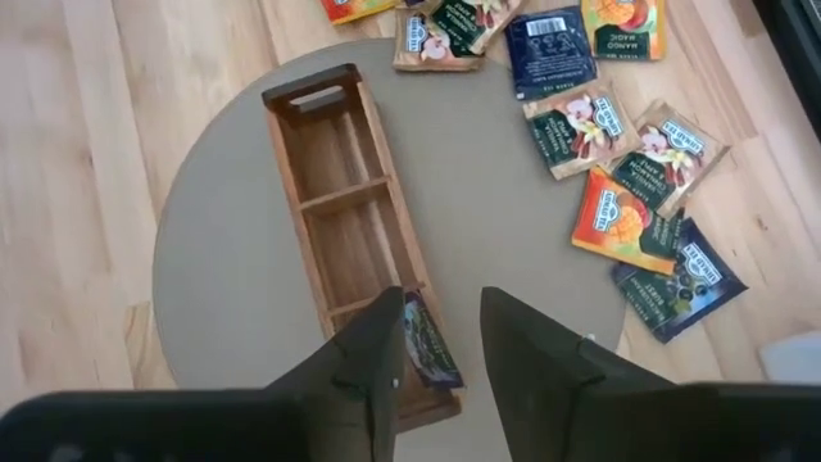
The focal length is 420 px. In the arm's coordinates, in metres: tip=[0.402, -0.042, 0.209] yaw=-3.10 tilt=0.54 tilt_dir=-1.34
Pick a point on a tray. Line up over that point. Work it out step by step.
Tray: pixel (347, 193)
Spot straight below the gripper: (452, 304)
Gap right in the picture ≈ -0.070 m
Gap up in the picture ≈ 0.076 m
Picture right, in the arm's axes = (cos(yaw), sin(yaw)) = (cos(-3.10), sin(-3.10)) = (-0.999, -0.042)
Picture up, in the arm's axes = (-sin(yaw), cos(yaw)) = (0.042, -0.999)
Move = gap right × picture right + gap up × picture up = -0.070 × (-0.999, -0.042) + 0.076 × (0.042, -0.999) = (0.073, -0.073) m
Target = tip + move = (0.402, -0.042) + (0.073, -0.073) = (0.475, -0.115) m
Length of the move = √(0.073² + (-0.073)²) = 0.103 m
Already lined up (within 0.02 m)? 0.103 ≥ 0.02, so no
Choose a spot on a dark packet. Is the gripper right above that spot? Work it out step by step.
Dark packet: pixel (422, 339)
Spot straight below the gripper: (452, 304)
Gap right in the picture ≈ -0.018 m
Gap up in the picture ≈ -0.022 m
Picture right, in the arm's axes = (cos(yaw), sin(yaw)) = (cos(-3.10), sin(-3.10)) = (-0.999, -0.042)
Picture up, in the arm's axes = (-sin(yaw), cos(yaw)) = (0.042, -0.999)
Move = gap right × picture right + gap up × picture up = -0.018 × (-0.999, -0.042) + (-0.022) × (0.042, -0.999) = (0.017, 0.023) m
Target = tip + move = (0.402, -0.042) + (0.017, 0.023) = (0.419, -0.019) m
Length of the move = √(0.017² + 0.023²) = 0.029 m
Lined up (within 0.02 m)? 0.029 ≥ 0.02, so no
